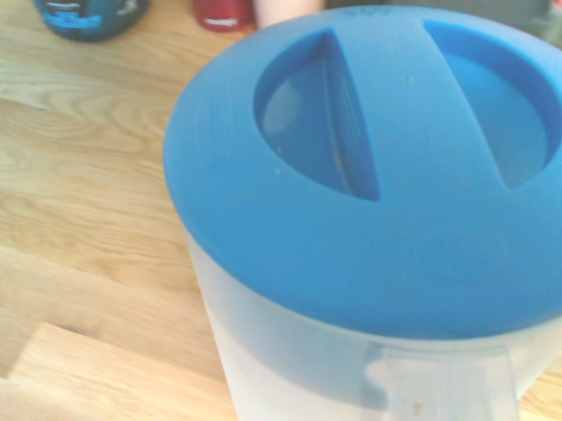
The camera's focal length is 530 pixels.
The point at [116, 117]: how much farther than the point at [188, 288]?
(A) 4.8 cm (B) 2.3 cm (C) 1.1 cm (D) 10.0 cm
D
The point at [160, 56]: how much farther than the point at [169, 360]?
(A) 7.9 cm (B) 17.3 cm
B
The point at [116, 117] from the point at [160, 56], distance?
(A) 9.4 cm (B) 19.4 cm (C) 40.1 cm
A
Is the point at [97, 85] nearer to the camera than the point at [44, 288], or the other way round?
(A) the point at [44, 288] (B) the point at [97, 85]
A
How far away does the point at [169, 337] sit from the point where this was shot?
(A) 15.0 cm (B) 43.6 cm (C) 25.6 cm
B
